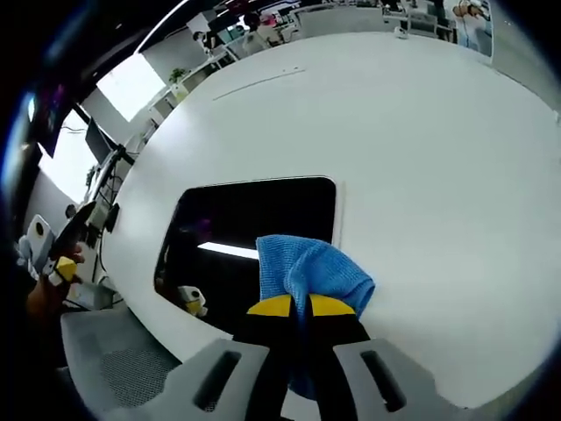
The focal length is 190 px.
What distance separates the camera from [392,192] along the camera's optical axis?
146 millimetres

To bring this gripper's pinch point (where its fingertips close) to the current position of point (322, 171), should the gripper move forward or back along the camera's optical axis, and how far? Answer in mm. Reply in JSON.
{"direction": "forward", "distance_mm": 54}

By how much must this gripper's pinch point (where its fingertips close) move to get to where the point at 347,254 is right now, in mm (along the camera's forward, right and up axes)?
(8, 33, 23)

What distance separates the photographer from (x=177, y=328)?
0.508 ft

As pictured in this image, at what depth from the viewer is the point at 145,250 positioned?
0.239 meters

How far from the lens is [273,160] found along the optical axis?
0.214 m

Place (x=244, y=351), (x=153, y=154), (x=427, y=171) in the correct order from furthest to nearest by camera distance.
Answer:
(x=153, y=154) → (x=427, y=171) → (x=244, y=351)

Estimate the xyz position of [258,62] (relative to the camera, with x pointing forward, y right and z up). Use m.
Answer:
(0.536, -0.125, 0.591)

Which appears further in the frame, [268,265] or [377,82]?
[377,82]

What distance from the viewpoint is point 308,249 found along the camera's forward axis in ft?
0.389

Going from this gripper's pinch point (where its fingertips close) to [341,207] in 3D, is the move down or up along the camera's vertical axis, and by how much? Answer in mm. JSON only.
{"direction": "up", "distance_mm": 61}

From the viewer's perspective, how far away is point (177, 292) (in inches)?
6.85

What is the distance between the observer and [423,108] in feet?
0.585

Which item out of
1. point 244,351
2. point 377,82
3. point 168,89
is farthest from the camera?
point 168,89

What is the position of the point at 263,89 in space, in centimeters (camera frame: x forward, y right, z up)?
(34.6, -6.0, 28.2)

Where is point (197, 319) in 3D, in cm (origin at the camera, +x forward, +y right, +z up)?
(15.1, -9.6, -11.0)

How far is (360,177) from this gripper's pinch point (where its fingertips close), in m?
0.111

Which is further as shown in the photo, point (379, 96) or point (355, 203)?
point (379, 96)

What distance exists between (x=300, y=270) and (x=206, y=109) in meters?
0.522

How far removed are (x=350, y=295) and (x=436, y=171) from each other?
0.147 m

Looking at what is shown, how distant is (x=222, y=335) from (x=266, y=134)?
0.831 feet

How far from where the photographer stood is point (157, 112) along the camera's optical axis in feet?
9.964

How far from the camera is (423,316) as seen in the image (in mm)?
95

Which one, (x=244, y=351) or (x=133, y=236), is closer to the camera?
(x=244, y=351)

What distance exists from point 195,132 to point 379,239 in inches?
16.63

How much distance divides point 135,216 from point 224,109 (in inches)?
12.85
